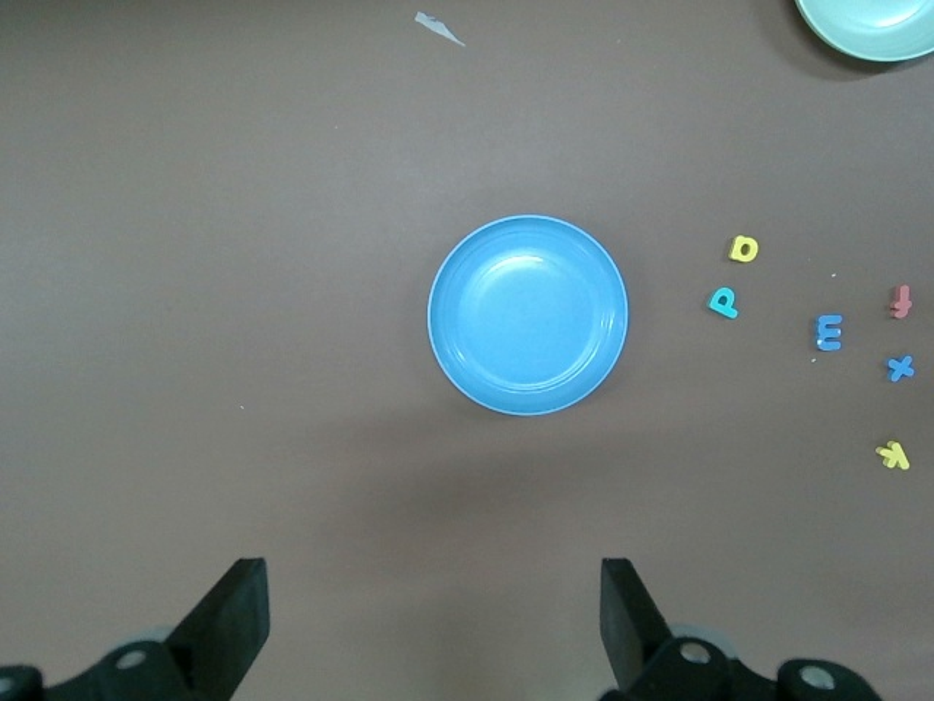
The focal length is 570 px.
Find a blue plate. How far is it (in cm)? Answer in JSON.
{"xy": [527, 303], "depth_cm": 57.0}
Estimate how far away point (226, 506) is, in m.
0.613
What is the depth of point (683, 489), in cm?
60.9
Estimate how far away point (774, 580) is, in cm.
62.4
